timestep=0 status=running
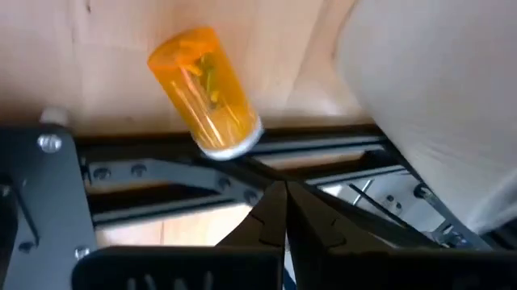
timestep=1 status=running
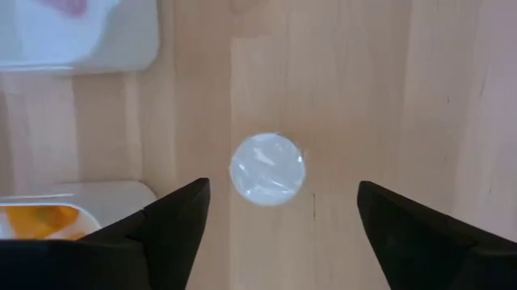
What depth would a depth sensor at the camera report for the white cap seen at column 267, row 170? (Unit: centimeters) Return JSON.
{"estimate_cm": 15.6}
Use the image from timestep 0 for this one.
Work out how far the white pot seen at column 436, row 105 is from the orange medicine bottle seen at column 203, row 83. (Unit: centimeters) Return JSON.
{"estimate_cm": 13.5}
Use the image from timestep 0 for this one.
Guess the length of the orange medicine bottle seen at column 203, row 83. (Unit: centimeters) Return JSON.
{"estimate_cm": 8.0}
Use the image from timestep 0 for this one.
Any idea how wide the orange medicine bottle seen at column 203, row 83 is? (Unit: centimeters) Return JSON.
{"estimate_cm": 4.3}
